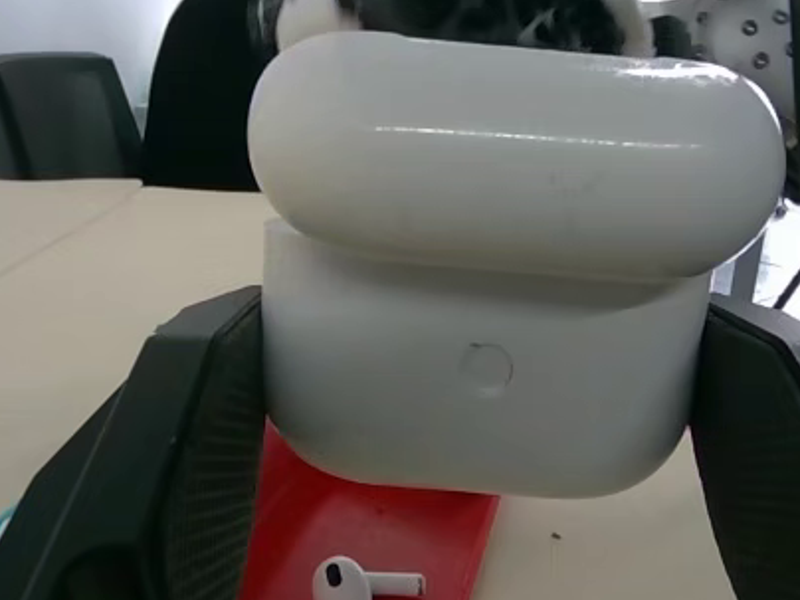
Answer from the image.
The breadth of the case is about 5.0 cm.
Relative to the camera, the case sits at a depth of 8.0 cm.
